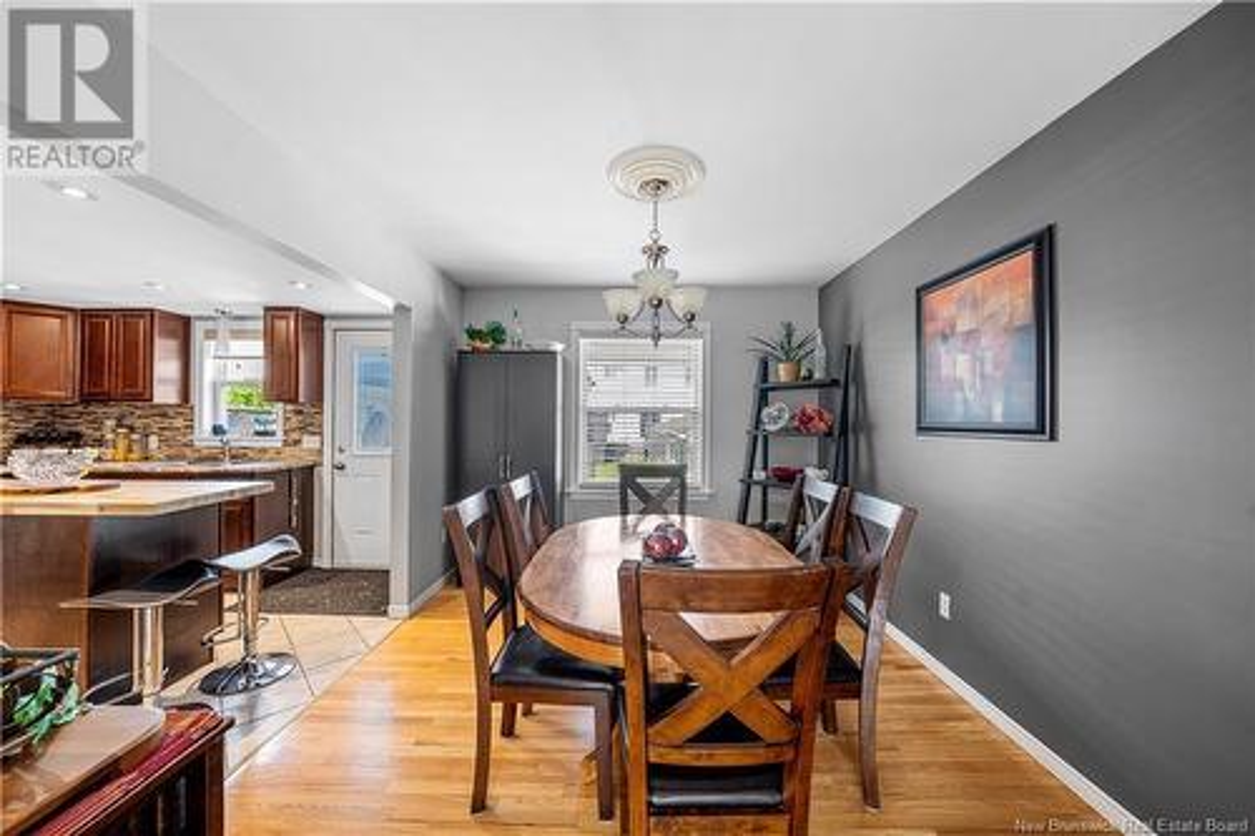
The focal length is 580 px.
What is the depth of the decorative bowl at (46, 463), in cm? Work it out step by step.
Edges: (6, 465), (93, 465)
Actual span ~ 39.1 cm
Span in the image = 93 - 6 = 87 px
Distance from the camera = focal length * actual span / span in the image = 580 * 39.1 / 87 = 260.7 cm
